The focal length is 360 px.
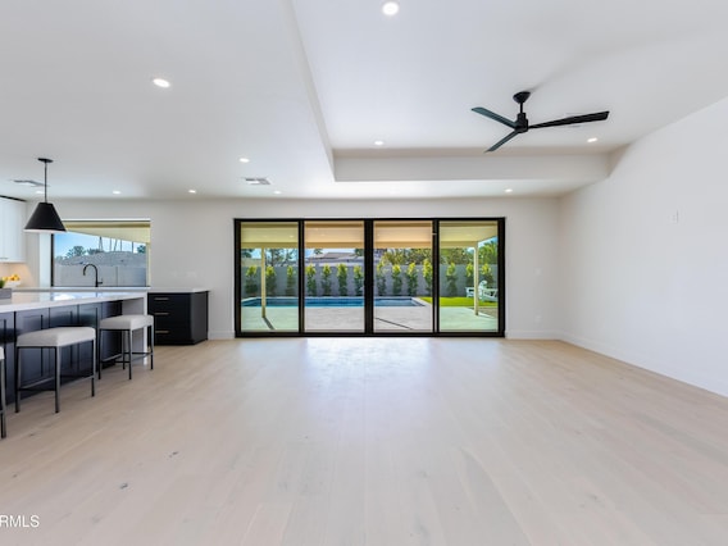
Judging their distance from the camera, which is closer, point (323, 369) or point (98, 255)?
point (323, 369)

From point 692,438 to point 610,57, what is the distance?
9.22 feet

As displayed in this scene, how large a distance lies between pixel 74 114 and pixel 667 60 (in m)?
4.80

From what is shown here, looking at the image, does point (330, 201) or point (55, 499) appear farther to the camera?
point (330, 201)

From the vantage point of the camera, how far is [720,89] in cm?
325

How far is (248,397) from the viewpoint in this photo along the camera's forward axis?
128 inches

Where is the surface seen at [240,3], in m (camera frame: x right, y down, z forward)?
(-0.61, -1.32, 1.75)

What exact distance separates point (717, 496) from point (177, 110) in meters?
4.29

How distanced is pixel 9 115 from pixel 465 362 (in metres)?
5.20

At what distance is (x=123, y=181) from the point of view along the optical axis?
5.03 meters

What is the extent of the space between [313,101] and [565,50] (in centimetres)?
194

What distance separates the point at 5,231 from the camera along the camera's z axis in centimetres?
577

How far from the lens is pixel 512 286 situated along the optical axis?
6.25 meters

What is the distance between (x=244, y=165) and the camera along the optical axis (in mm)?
4377

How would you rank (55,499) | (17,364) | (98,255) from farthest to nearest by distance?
1. (98,255)
2. (17,364)
3. (55,499)

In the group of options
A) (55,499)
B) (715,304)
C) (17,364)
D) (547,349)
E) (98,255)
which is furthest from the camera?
(98,255)

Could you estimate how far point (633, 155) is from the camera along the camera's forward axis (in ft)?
14.9

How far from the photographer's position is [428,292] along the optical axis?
646 centimetres

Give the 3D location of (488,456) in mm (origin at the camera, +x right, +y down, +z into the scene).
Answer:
(768, 1131, 2213)

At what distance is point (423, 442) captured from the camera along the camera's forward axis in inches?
94.1

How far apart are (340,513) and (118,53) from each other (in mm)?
2873

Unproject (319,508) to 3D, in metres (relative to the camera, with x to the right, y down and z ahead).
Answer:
(-0.21, 1.13, 1.71)
